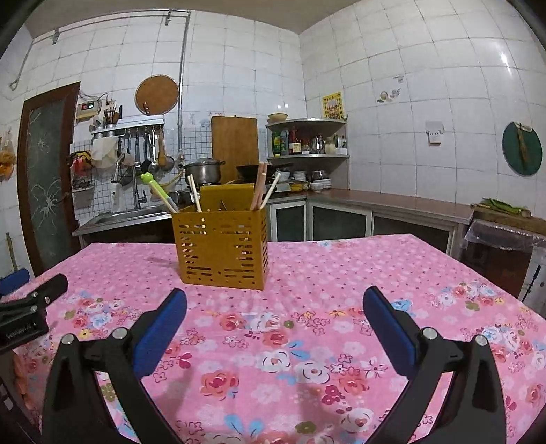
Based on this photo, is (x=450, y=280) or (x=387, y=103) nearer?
(x=450, y=280)

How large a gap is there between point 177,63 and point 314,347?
6.738ft

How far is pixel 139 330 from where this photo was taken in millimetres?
64

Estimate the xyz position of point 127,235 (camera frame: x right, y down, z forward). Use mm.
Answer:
(-805, 72, 994)

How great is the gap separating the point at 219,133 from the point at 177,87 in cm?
55.6

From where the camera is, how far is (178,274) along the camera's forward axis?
1.260 feet

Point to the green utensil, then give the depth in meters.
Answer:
[160,188], 0.313 meters

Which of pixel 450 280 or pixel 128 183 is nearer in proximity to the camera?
pixel 450 280

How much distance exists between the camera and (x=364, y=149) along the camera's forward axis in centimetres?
165.6

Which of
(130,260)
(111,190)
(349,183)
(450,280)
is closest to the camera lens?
(450,280)

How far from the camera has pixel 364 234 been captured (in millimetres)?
1168

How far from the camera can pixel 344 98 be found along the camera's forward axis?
1684mm

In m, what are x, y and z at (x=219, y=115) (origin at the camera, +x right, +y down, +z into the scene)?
(-0.461, -0.914, 1.641)

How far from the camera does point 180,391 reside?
0.142m

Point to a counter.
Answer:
(395, 202)

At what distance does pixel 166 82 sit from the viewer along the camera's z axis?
130.8 centimetres

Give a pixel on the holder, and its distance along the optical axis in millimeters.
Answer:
[221,247], 334 millimeters

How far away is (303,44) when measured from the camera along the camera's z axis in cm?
187.4

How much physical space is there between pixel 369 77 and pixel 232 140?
1.332m

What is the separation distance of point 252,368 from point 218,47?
2.252m
